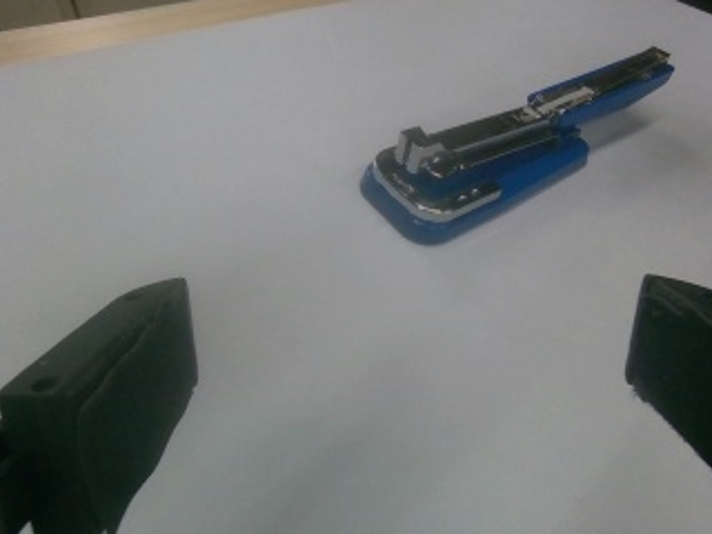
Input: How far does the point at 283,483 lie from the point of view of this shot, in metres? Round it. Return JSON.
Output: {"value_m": 0.15}
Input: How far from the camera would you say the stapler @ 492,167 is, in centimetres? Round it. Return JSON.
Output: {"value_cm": 24}
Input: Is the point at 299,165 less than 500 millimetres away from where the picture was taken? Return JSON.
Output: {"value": true}
